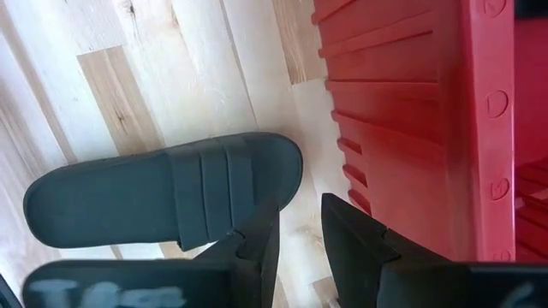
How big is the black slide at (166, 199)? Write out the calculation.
Actual size ≈ 23.9 cm
Endpoints: (29, 226), (301, 174)
Size in the image = sqrt((301 - 29)^2 + (226 - 174)^2) = 277 px
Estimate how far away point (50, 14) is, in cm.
22.4
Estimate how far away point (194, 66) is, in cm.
25.7
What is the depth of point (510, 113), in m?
0.103
